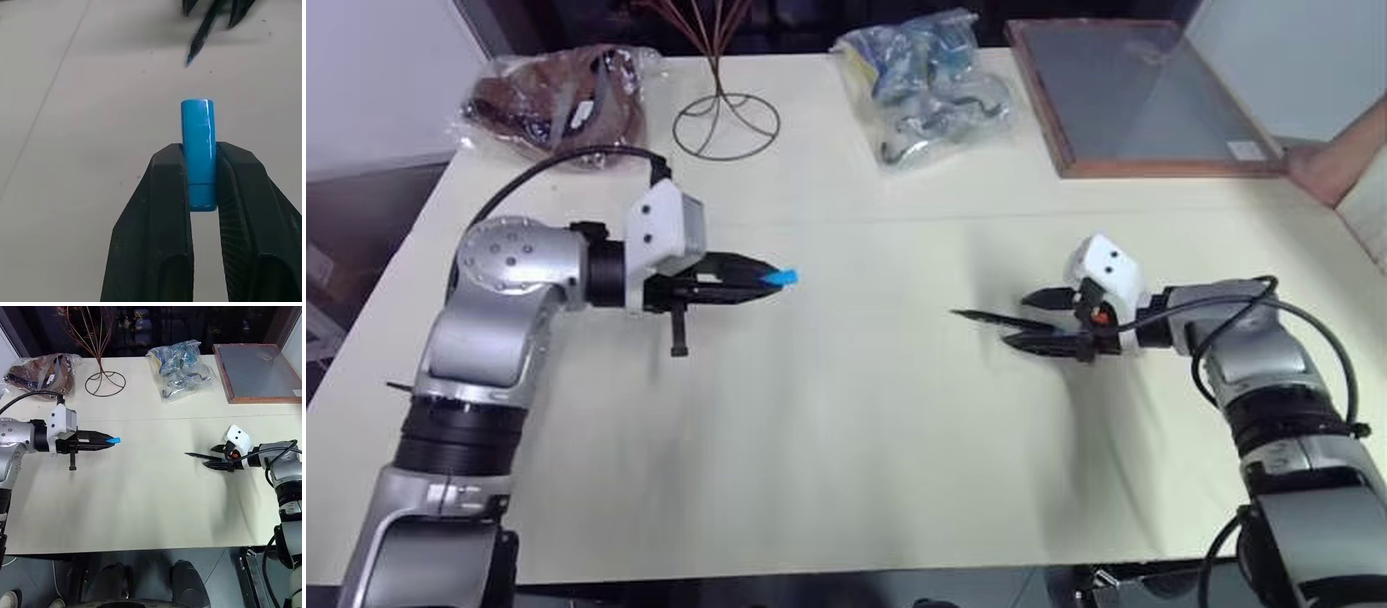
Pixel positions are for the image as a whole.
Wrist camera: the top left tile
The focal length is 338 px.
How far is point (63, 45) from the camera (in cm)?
38.5
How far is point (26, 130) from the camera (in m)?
0.311
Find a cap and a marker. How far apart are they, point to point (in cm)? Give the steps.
Cap: pixel (198, 146), depth ~ 9.6 cm
Marker: pixel (205, 24), depth ~ 33.1 cm
Difference across the image ~ 11.1 cm
Depth difference = 33.1 - 9.6 = 23.5 cm
Straight-line distance = sqrt(difference across the image**2 + depth difference**2) = sqrt(11.1**2 + 23.5**2) = 26.0 cm
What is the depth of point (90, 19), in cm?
40.6
